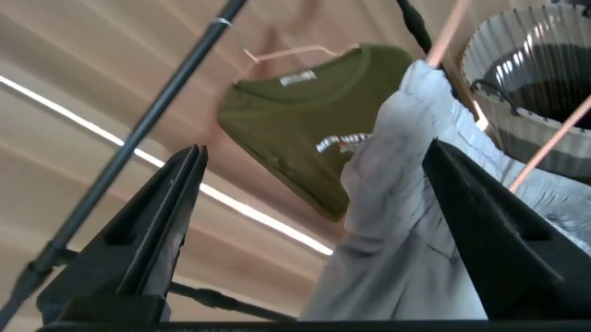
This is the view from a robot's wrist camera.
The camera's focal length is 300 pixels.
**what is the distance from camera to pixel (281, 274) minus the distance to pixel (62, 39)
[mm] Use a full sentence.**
The depth of pixel (281, 274) minus the depth of pixel (62, 39) comes out to 513 millimeters.

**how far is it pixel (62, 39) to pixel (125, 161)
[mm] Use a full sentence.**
As the crow flies, pixel (62, 39) to pixel (125, 161) is 252 millimeters.

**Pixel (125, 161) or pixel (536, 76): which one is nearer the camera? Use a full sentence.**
Depth-wise, of pixel (125, 161) and pixel (536, 76), the nearer is pixel (125, 161).

